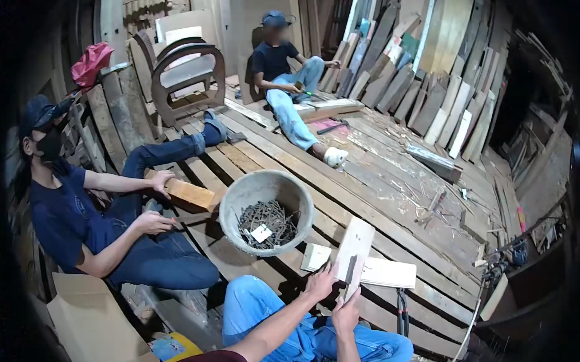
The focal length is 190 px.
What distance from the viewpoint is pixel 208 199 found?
2.243 feet

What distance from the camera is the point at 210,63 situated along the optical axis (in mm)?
1172

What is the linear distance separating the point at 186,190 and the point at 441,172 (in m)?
1.585

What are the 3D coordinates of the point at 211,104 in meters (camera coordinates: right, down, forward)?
(-0.591, -0.571, 1.252)

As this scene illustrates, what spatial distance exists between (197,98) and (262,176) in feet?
4.483

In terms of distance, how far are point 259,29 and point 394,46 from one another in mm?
1292

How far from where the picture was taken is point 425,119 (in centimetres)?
137.1

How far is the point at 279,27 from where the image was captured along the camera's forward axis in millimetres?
1010

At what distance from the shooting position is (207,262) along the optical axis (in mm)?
628

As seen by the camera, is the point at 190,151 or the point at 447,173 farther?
the point at 447,173

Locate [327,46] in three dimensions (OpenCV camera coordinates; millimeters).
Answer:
(520, -1903, 2138)

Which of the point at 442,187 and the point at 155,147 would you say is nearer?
the point at 155,147

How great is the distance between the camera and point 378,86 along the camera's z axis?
148.5 cm

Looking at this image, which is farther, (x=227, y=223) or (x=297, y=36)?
(x=297, y=36)

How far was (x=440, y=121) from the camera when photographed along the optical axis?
1273 mm

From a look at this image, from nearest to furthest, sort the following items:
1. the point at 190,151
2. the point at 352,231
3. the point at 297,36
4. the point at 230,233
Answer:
the point at 230,233 → the point at 352,231 → the point at 190,151 → the point at 297,36

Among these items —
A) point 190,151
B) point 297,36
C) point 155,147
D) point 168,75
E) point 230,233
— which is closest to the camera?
point 230,233

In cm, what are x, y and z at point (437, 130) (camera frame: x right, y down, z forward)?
(134.4, -46.1, 129.4)

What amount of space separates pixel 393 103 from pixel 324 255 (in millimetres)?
1556

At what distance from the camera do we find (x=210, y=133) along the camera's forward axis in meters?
0.943

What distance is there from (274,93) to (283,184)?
81.0 centimetres

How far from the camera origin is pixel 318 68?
4.092 feet

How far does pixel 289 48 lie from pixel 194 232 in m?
1.492
